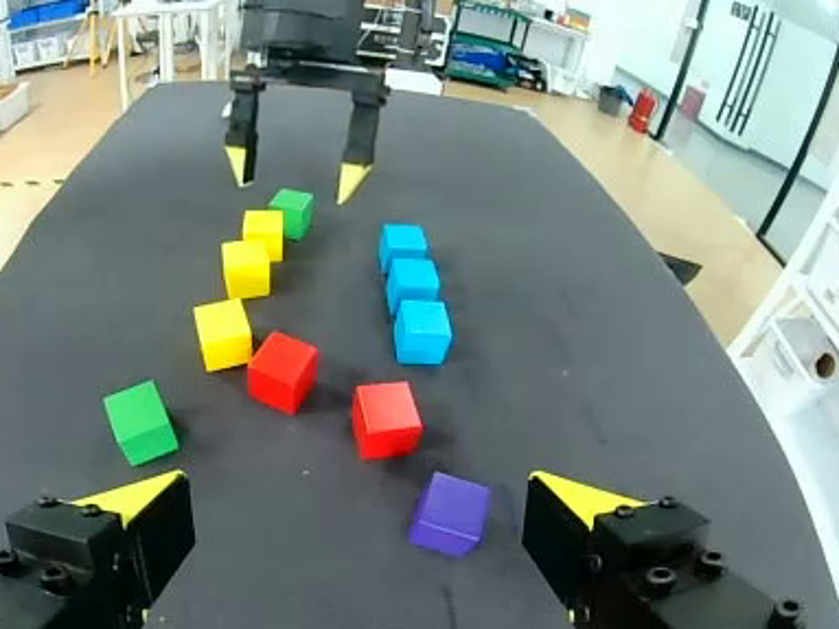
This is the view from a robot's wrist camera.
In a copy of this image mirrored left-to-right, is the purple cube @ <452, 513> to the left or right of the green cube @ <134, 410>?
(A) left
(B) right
A

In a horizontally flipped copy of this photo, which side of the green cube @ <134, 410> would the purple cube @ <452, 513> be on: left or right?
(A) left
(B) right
A

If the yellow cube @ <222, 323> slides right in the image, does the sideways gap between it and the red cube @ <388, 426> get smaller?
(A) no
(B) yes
B

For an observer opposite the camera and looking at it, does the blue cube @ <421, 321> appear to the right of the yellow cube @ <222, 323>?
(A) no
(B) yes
A

